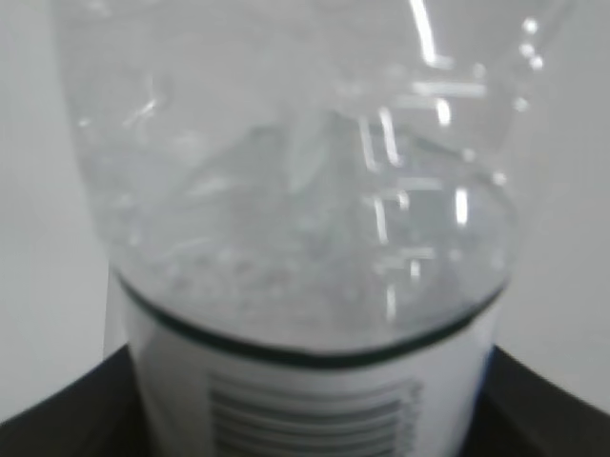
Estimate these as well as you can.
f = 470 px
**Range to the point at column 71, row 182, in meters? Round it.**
0.48 m

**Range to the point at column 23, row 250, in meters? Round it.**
0.40 m

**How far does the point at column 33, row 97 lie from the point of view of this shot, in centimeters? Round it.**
45 cm

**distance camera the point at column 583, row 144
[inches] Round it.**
14 in

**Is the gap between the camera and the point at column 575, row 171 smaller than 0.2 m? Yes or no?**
no

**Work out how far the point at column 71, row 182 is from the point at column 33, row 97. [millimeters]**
87 mm

